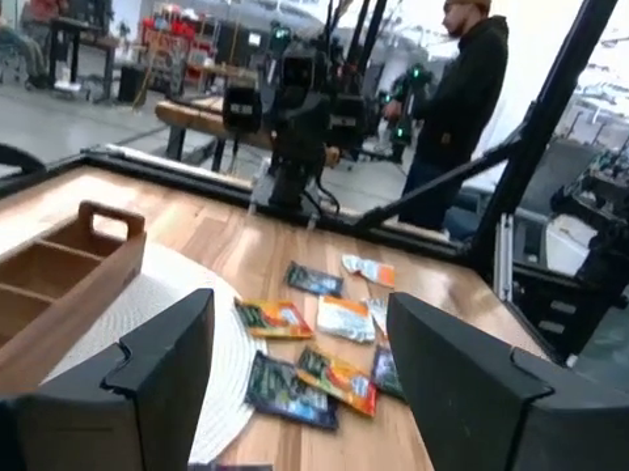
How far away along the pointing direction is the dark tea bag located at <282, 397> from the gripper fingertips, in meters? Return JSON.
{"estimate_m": 0.185}
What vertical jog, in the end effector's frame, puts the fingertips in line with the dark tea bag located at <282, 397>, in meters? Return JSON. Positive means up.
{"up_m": -0.185}
